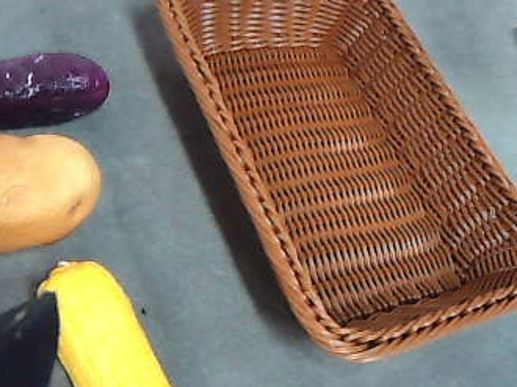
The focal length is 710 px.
Estimate the straight-line distance from the gripper tips to the eggplant at (x=36, y=88). Write numbers in words. thirty-four centimetres
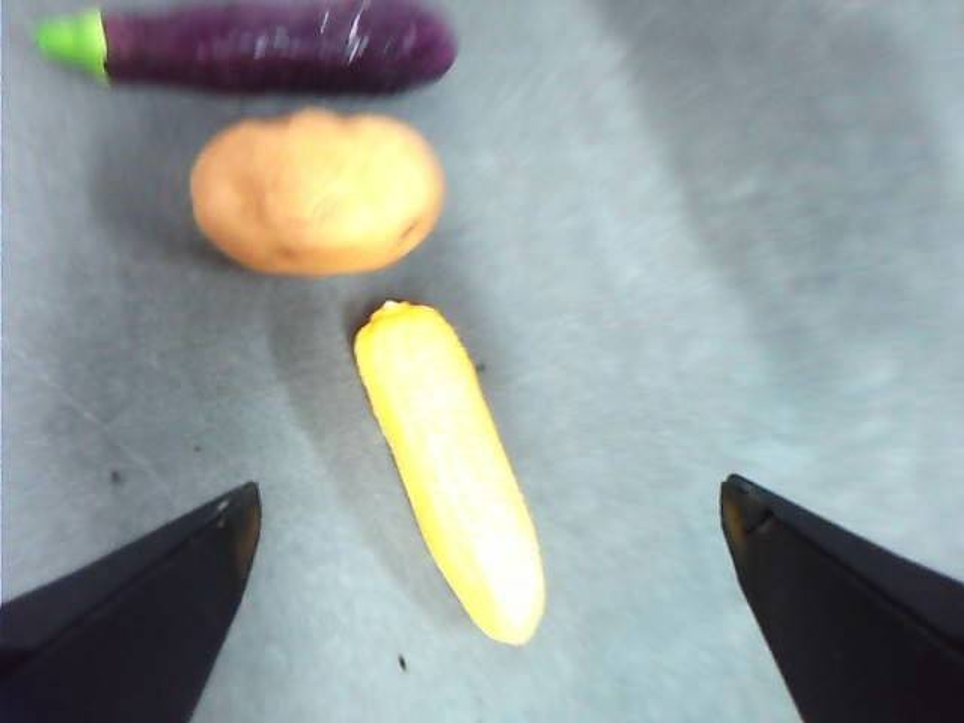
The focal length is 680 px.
Estimate the straight-line distance from the gripper tips to the eggplant at (x=320, y=45). Write numbers in words. twenty-four centimetres
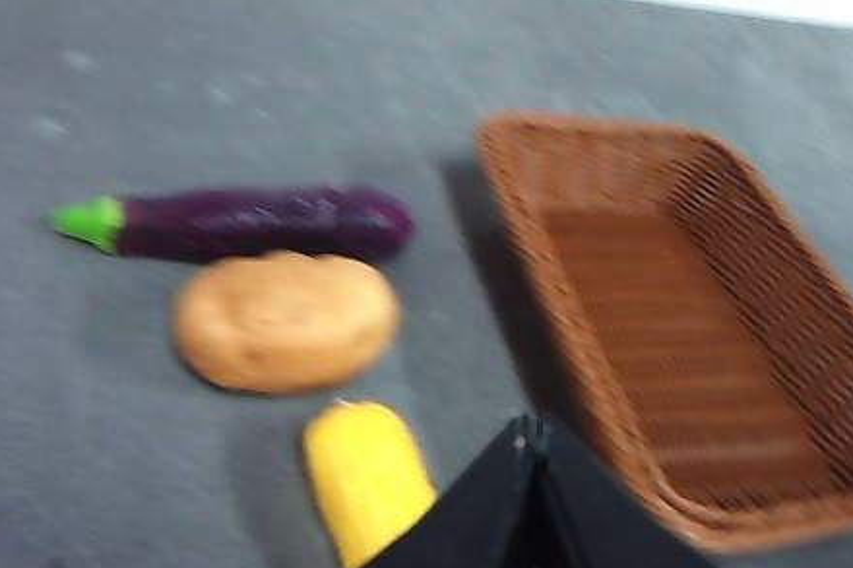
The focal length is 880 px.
Estimate the straight-line distance from the gripper tips to the eggplant at (x=361, y=223). Write numbers in words. thirty-four centimetres
